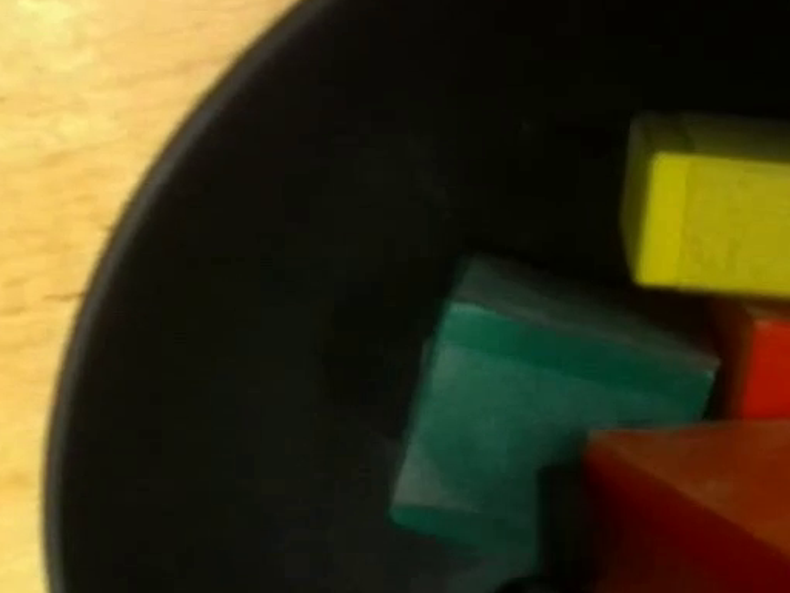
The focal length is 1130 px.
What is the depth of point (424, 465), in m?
0.164
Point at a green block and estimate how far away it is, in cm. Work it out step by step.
Location: (559, 362)
Edge pixels: (500, 558), (598, 294)
Span in pixels = √((598 - 500)² + (558 - 294)²) = 282 px
Real span ≈ 4.2 cm
Distance = focal length · real span / span in pixels = 1130 · 4.2 / 282 = 16.8 cm
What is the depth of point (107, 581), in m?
0.139
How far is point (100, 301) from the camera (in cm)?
11.7
